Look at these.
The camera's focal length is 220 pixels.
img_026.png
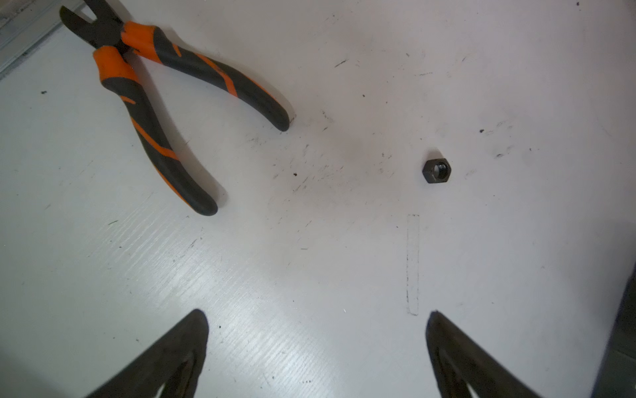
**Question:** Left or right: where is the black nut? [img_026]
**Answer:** right

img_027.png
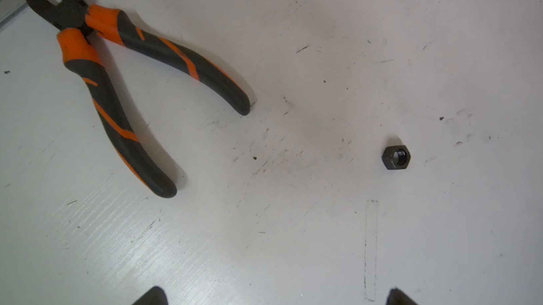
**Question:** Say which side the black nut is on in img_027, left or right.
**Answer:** right

